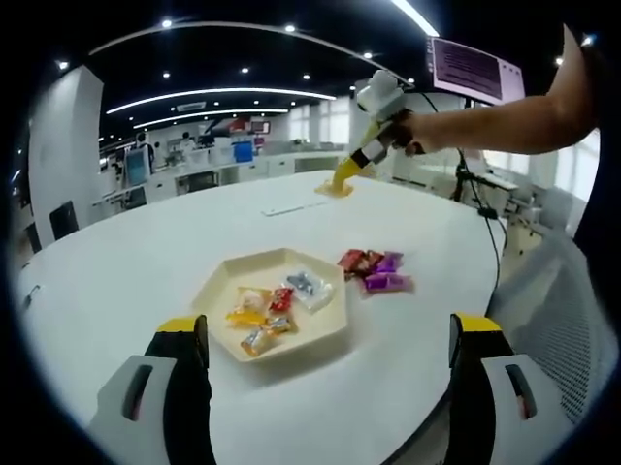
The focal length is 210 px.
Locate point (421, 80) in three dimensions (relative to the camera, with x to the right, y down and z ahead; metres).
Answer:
(2.263, -3.481, 3.390)

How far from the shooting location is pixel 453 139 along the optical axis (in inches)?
9.69

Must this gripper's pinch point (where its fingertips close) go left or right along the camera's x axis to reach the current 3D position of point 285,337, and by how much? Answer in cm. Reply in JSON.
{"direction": "left", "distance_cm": 4.3}

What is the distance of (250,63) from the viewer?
3086 mm

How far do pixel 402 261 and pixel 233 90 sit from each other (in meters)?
5.90

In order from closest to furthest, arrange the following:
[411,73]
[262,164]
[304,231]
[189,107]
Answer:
[304,231], [262,164], [411,73], [189,107]

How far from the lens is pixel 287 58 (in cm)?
311.4

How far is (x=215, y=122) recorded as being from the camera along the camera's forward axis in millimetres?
5182

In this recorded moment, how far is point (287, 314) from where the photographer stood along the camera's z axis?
0.827ft

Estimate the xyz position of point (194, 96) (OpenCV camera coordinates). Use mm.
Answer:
(-3611, -3754, 3917)

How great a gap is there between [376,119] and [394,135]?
0.05m

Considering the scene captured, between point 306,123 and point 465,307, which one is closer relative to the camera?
point 465,307

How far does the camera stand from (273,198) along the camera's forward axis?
780 mm

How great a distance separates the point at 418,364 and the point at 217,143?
8.902 feet

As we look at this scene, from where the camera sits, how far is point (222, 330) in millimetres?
212

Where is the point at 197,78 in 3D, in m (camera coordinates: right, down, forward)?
(-2.929, -3.519, 3.046)

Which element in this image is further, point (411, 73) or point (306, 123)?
point (306, 123)

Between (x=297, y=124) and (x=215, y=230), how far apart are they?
6.22 m

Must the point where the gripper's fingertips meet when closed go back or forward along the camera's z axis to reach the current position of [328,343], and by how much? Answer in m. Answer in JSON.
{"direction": "forward", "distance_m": 0.094}

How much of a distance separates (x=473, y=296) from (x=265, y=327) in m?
0.33

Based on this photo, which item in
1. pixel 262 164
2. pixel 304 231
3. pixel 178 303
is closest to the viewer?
pixel 178 303

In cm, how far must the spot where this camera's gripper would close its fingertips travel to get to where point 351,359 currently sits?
12.3

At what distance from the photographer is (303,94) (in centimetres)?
500.2

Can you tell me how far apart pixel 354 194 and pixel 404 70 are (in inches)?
169.89

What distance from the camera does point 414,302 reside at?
277 millimetres

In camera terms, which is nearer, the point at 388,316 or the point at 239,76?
the point at 388,316

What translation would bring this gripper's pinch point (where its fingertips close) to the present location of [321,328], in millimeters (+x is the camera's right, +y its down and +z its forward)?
(0, 72, 111)
